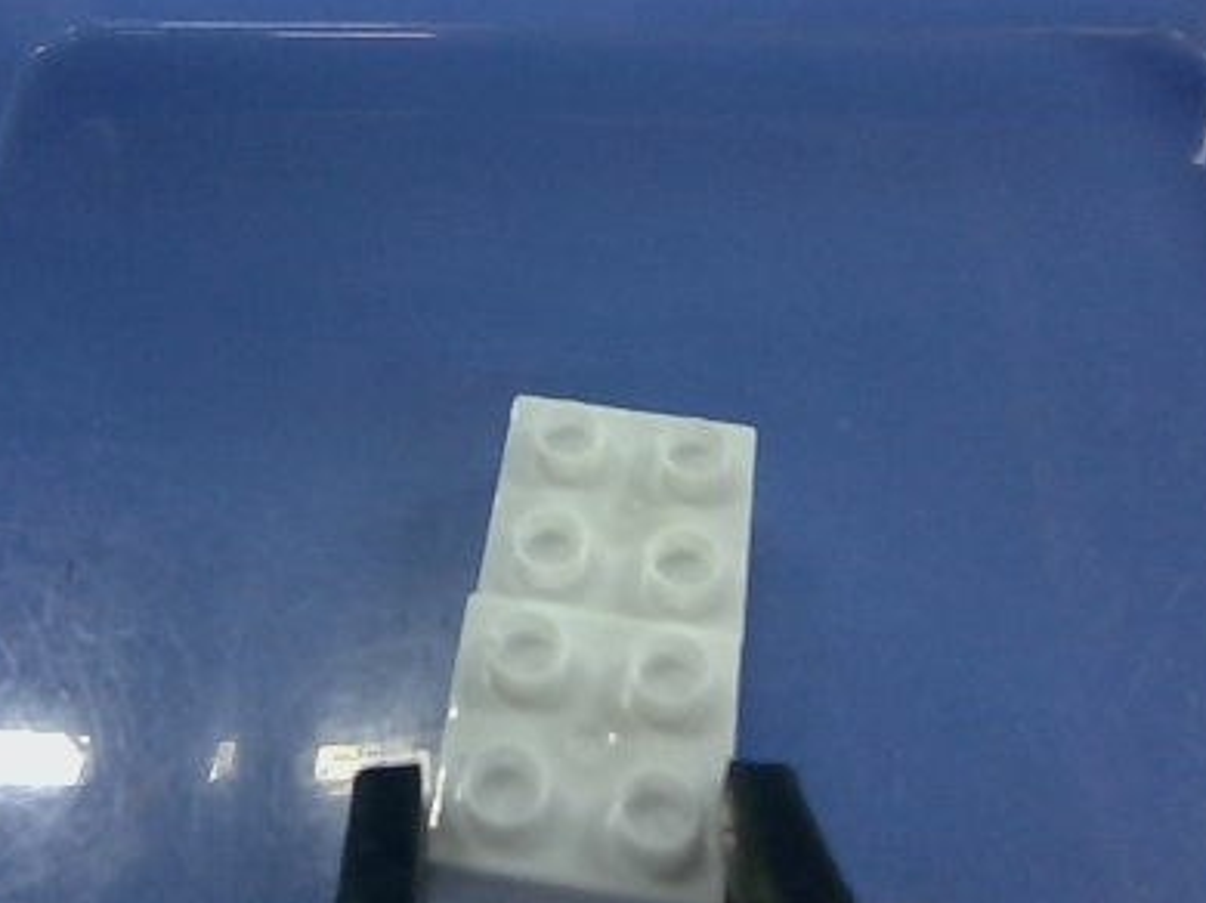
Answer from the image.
Input: What would you say the width of one of the white blocks is?
Options: 0.089 metres | 0.053 metres | 0.032 metres | 0.149 metres
Output: 0.032 metres
